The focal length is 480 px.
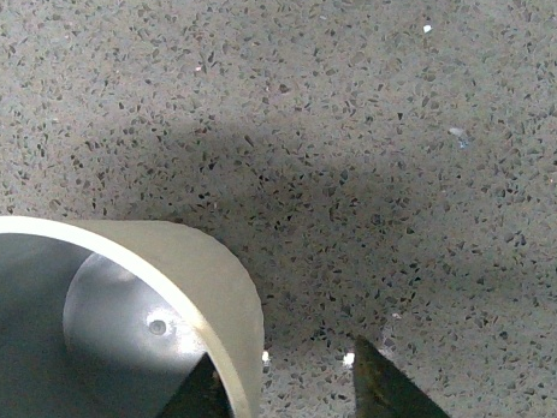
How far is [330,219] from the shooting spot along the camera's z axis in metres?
0.168

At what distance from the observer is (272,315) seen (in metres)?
0.167

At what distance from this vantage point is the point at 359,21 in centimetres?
16.8

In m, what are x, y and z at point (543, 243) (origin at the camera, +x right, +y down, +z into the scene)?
(0.088, 0.012, 0.166)

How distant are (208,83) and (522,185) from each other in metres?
0.112

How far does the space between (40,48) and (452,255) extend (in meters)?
0.163

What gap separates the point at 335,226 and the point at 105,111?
0.091 m

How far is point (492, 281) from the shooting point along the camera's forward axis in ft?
0.546

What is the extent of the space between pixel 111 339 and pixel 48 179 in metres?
0.063

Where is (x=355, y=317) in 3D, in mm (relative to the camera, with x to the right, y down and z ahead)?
(27, 38, 167)

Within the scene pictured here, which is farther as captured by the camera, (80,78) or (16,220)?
(80,78)

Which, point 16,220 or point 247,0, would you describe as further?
point 247,0

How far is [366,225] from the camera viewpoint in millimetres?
167

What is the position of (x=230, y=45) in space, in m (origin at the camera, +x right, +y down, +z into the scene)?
(-0.017, -0.057, 0.169)

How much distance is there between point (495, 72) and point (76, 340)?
172 mm

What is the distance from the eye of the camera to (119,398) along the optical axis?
16.7 cm

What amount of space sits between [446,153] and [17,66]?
0.508 feet

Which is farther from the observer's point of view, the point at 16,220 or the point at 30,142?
the point at 30,142

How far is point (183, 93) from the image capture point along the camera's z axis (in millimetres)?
169

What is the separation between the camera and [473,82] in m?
0.167

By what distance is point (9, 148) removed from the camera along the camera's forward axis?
170mm
